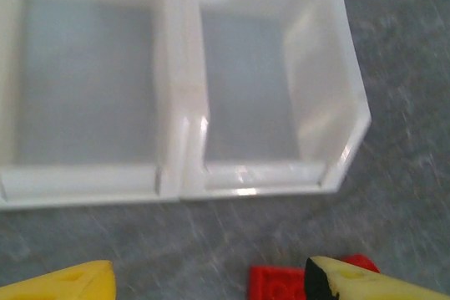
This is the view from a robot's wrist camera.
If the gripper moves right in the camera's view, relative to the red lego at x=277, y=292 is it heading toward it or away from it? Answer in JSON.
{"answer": "toward it"}
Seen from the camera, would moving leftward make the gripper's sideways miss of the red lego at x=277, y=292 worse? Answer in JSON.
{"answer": "yes"}
